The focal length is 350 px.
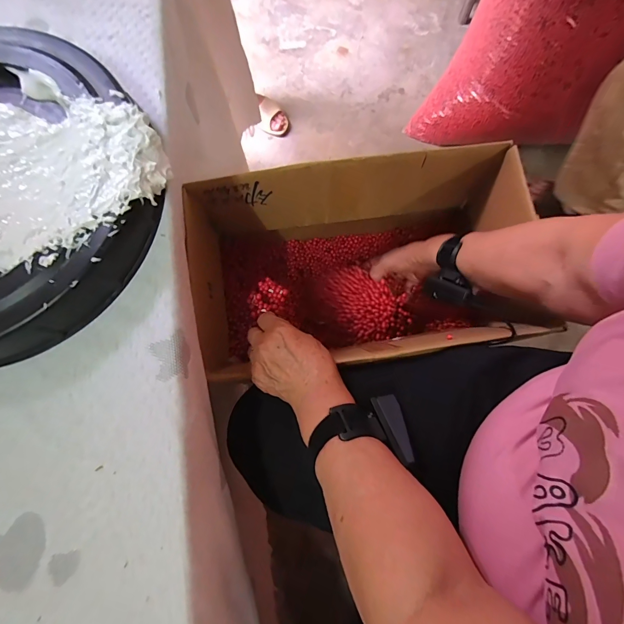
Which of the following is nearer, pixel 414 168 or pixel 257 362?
pixel 257 362

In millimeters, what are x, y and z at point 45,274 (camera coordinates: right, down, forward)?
(-184, -26, 243)

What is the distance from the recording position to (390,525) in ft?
0.773

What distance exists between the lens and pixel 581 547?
17.4 cm

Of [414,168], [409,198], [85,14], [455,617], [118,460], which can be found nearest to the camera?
[455,617]

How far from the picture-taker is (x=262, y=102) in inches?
44.18

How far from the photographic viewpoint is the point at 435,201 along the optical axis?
54.5 cm

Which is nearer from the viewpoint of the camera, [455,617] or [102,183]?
[455,617]

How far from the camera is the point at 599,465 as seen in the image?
180 mm

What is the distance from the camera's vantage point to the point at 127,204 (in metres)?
0.256

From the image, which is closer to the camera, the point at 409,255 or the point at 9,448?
the point at 9,448

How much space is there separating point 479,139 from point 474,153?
698 mm

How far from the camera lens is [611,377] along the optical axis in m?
0.198

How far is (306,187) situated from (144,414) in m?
0.355

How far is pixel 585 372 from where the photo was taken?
0.709 ft

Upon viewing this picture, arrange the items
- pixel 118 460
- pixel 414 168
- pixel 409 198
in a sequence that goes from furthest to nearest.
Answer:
1. pixel 409 198
2. pixel 414 168
3. pixel 118 460

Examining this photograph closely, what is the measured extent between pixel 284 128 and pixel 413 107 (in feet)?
1.500

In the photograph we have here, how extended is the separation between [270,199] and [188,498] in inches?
15.24

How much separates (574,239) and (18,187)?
47.6 centimetres

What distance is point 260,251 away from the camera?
646 mm

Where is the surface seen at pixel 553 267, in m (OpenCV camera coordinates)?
(0.239, -0.044, 0.347)

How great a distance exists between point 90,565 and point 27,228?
0.784 feet

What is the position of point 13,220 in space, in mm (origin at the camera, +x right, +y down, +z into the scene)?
(-221, -68, 260)
